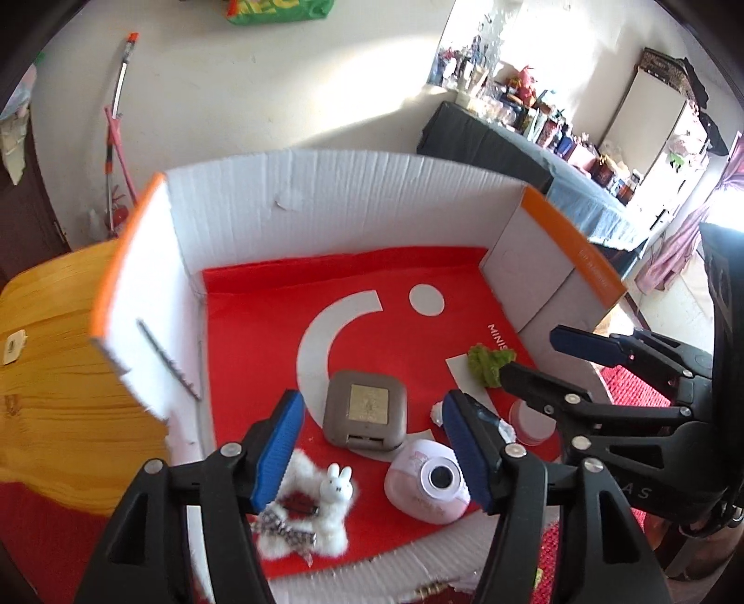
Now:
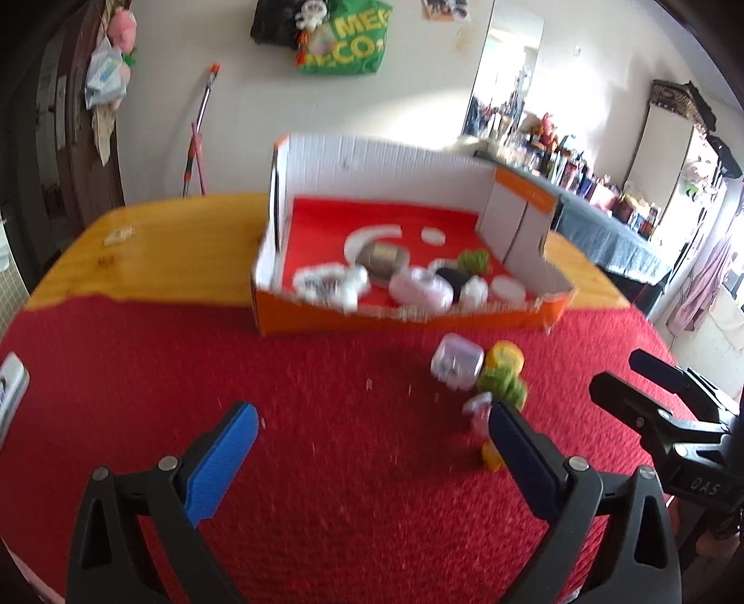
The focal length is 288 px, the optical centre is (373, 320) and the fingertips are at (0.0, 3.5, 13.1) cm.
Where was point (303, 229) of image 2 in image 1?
[227, 325]
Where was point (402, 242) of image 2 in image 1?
[384, 330]
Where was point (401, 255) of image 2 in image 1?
[394, 407]
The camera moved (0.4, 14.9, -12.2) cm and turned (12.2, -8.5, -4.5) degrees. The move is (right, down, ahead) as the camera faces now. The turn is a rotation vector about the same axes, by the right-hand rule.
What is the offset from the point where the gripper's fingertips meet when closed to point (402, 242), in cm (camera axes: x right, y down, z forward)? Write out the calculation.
In image 1: (384, 330)
Lens distortion: small
With the camera's turn undone = (384, 330) rotated by (-12.2, 8.5, 4.5) degrees = (425, 396)
Disparity in y = 396 - 242 = 154 px
Pixels from centre = 396 - 320 = 76 px
Depth = (focal length * move down - pixels from centre * move ahead) / disparity = (288 * 14.9 - 76 * (-12.2)) / 154 = (4291.2 - (-927.2)) / 154 = 5218.4 / 154 = 33.9 cm
Right of the camera ≈ 3.6 cm
Down from the camera ≈ -9.5 cm
From the fingertips = (right, down, depth) - fingertips = (3.6, -9.5, 33.9) - (0.0, 3.5, 13.1) = (3.6, -13.0, 20.8) cm
Is that point where the fingertips would close? no
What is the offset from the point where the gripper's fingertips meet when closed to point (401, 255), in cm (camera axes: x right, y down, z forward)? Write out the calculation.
In image 1: (394, 407)
Lens distortion: small
With the camera's turn undone = (394, 407) rotated by (-12.2, 8.5, 4.5) degrees = (432, 486)
Disparity in y = 486 - 255 = 231 px
Pixels from centre = 486 - 320 = 166 px
Depth = (focal length * move down - pixels from centre * move ahead) / disparity = (288 * 14.9 - 166 * (-12.2)) / 231 = (4291.2 - (-2025.2)) / 231 = 6316.4 / 231 = 27.3 cm
Right of the camera ≈ 2.8 cm
Down from the camera ≈ -6.4 cm
From the fingertips = (right, down, depth) - fingertips = (2.8, -6.4, 27.3) - (0.0, 3.5, 13.1) = (2.8, -9.9, 14.2) cm
Is that point where the fingertips would close? no
